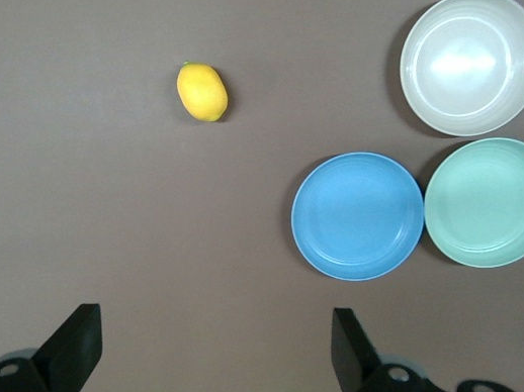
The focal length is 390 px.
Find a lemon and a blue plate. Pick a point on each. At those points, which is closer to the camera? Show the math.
Lemon: at (202, 94), depth ≈ 51.8 cm
Blue plate: at (357, 215), depth ≈ 60.3 cm
Comparison: 51.8 < 60.3
Closer to the camera: lemon
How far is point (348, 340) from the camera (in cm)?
12.6
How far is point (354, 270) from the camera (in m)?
0.610
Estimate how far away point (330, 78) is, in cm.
57.7
